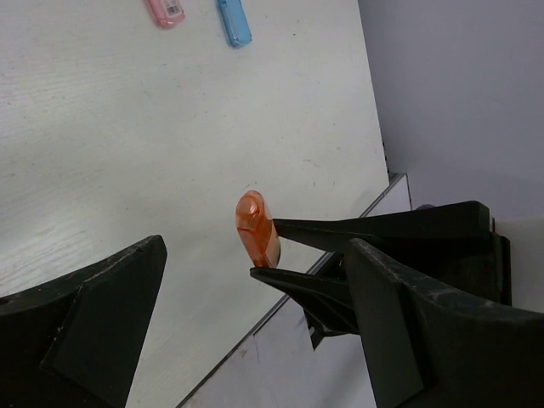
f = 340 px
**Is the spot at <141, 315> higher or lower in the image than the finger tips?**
Lower.

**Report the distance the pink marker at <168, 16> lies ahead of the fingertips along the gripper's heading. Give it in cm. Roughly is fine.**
22 cm.

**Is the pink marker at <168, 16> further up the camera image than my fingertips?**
Yes.

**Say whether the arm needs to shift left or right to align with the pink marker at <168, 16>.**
Left.

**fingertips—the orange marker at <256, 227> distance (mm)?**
18 mm.

